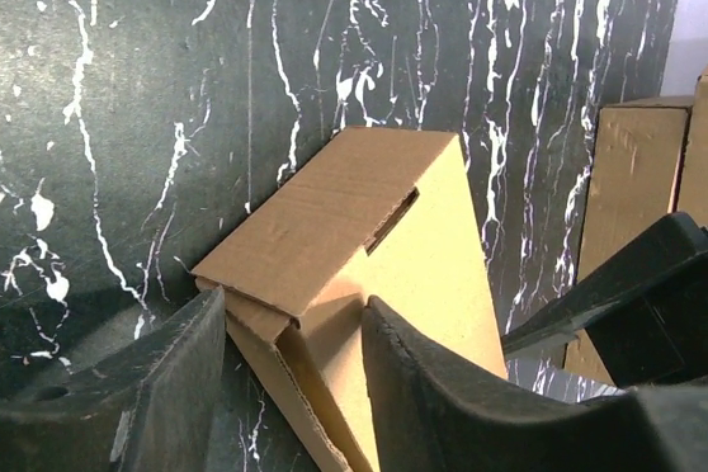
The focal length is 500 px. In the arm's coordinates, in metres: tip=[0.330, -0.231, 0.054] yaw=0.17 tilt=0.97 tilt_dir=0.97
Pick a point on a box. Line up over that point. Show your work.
Box: pixel (374, 218)
Going straight down, the gripper lands at: (290, 305)
Gap right in the picture ≈ 0.024 m
Gap up in the picture ≈ 0.025 m
Picture right, in the arm's axes = (cos(yaw), sin(yaw)) = (cos(0.17), sin(0.17)) = (0.986, 0.169)
Picture up, in the arm's axes = (-sin(yaw), cos(yaw)) = (-0.169, 0.986)
Move = gap right × picture right + gap up × picture up = 0.024 × (0.986, 0.169) + 0.025 × (-0.169, 0.986) = (0.019, 0.029) m
New position = tip + move = (0.330, -0.231) + (0.019, 0.029) = (0.349, -0.202) m
Distance to move = √(0.019² + 0.029²) = 0.035 m
Lined up already (within 0.02 m)? 0.035 ≥ 0.02, so no
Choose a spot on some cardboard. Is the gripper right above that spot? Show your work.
Cardboard: pixel (642, 133)
Going straight down, the gripper lands at: (290, 305)
Gap right in the picture ≈ 0.401 m
Gap up in the picture ≈ 0.047 m
Picture right, in the arm's axes = (cos(yaw), sin(yaw)) = (cos(0.17), sin(0.17)) = (0.986, 0.169)
Picture up, in the arm's axes = (-sin(yaw), cos(yaw)) = (-0.169, 0.986)
Move = gap right × picture right + gap up × picture up = 0.401 × (0.986, 0.169) + 0.047 × (-0.169, 0.986) = (0.387, 0.114) m
New position = tip + move = (0.330, -0.231) + (0.387, 0.114) = (0.717, -0.117) m
Distance to move = √(0.387² + 0.114²) = 0.403 m
Lined up (within 0.02 m)? 0.403 ≥ 0.02, so no
